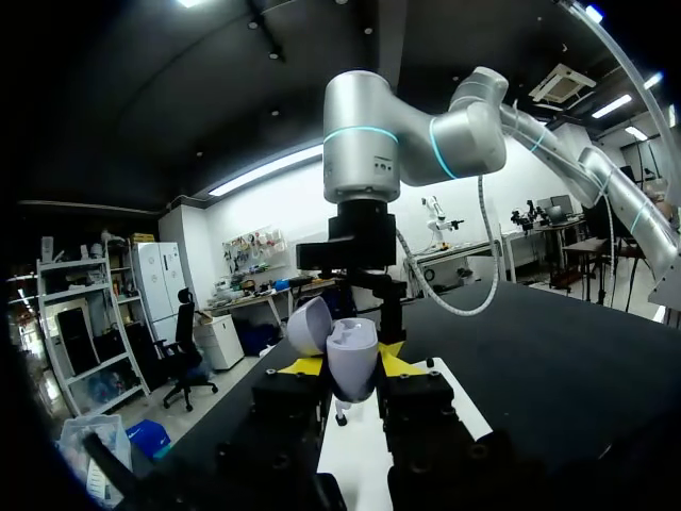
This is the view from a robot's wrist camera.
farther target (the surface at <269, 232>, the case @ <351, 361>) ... surface at <269, 232>
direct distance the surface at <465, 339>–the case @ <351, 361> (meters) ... 0.319
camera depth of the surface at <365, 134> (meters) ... 0.220
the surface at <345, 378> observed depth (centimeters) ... 9.6
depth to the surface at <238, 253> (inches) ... 129.4
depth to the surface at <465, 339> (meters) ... 0.338
